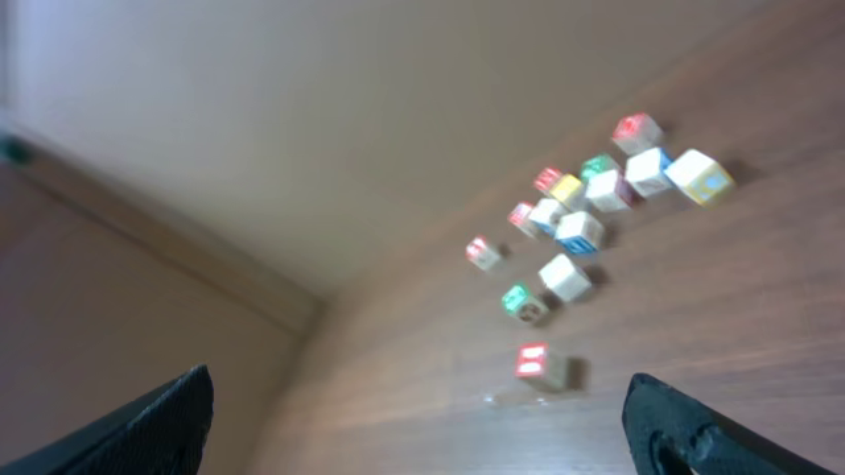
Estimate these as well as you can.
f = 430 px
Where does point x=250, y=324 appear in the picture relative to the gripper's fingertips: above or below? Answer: above
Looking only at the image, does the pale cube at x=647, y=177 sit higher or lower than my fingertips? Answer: higher
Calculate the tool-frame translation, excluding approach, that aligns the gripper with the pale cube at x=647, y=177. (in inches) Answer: right 8.3 inches and down 1.7 inches
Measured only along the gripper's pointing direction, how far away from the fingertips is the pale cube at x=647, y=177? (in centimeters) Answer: around 31.2 centimeters
